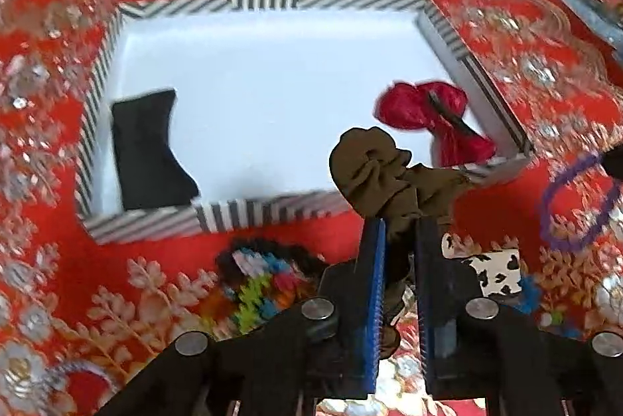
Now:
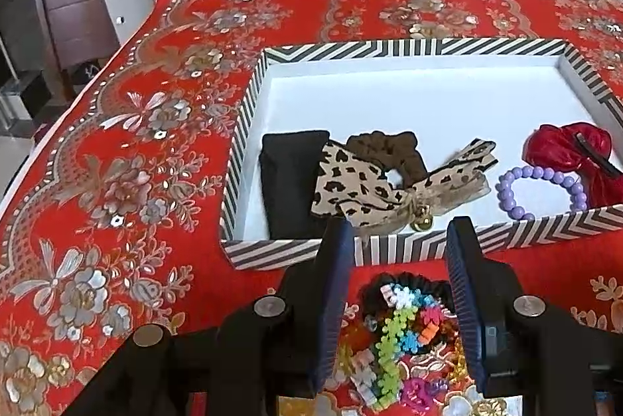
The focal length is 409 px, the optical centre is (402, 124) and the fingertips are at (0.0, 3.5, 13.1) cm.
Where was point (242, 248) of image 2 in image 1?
[100, 221]
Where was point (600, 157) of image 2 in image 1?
[454, 116]
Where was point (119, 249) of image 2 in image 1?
out of view
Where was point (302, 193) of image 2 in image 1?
[152, 160]
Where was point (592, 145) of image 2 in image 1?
[446, 104]
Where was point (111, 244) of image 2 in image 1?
out of view
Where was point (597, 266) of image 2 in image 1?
[450, 225]
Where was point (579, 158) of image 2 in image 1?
[432, 116]
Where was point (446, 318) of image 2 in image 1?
[299, 282]
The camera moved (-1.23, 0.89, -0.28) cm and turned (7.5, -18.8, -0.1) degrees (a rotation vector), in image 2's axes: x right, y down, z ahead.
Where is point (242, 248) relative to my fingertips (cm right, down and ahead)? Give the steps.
Same point in image 1: (100, 221)
Lens distortion: too large to triangulate
Depth by eye ~ 22.4 cm
Right of the camera ~ -9.6 cm
Down from the camera ~ 7.4 cm
From the fingertips = (right, down, depth) - fingertips = (-9.6, 7.4, 22.4) - (0.0, 3.5, 13.1) = (-9.6, 3.9, 9.3) cm
Between the fingers? no
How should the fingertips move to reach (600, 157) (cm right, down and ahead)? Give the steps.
Same point in image 1: (454, 116)
Lens distortion: too large to triangulate
Depth by eye ~ 30.3 cm
Right of the camera ~ 16.1 cm
Down from the camera ~ 2.7 cm
From the fingertips = (right, down, depth) - fingertips = (16.1, 2.7, 30.3) - (0.0, 3.5, 13.1) = (16.1, -0.8, 17.2) cm
Between the fingers? no
